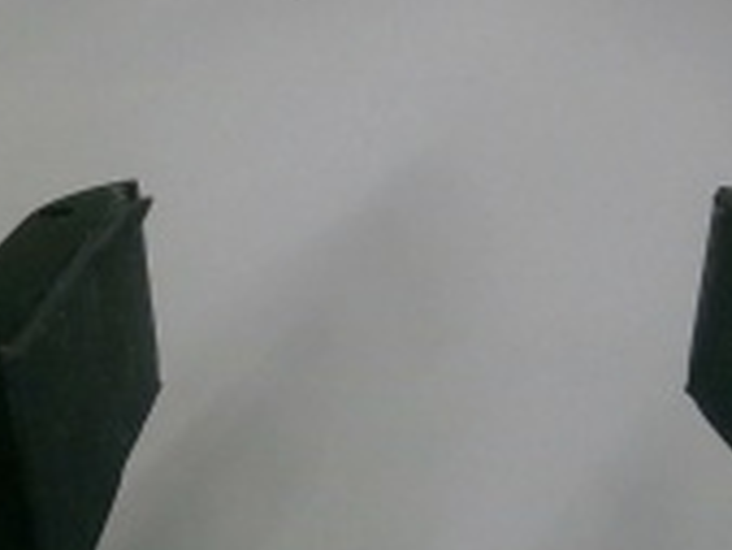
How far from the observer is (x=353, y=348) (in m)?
0.15

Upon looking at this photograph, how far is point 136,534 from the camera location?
5.15 inches

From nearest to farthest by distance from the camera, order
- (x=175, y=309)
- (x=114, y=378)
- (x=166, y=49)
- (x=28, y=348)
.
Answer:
(x=28, y=348)
(x=114, y=378)
(x=175, y=309)
(x=166, y=49)

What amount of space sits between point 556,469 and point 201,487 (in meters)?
0.06

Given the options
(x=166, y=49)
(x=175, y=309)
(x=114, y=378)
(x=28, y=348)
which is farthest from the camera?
(x=166, y=49)

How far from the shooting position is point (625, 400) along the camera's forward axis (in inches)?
6.20

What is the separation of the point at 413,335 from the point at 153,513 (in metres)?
0.05

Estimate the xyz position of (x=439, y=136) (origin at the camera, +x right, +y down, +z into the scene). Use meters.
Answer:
(0.013, -0.025, 0.172)

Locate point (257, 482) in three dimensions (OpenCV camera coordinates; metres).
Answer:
(-0.016, 0.031, 0.138)

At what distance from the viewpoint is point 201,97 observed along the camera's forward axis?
0.17 m

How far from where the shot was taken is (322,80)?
0.17m

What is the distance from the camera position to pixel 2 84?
158 millimetres

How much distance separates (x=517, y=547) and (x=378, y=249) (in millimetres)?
53

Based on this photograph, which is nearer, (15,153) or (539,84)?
(15,153)

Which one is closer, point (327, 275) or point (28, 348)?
point (28, 348)

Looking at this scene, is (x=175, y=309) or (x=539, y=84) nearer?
(x=175, y=309)

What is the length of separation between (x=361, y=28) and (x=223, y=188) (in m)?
0.04

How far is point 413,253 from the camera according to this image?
0.526 ft

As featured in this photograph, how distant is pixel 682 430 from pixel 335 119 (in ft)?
0.26

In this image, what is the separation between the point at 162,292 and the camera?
0.485 ft

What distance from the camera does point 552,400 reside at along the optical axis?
0.15 metres

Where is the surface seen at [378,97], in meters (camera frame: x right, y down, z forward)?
(0.002, -0.033, 0.173)

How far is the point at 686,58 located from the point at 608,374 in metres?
0.08
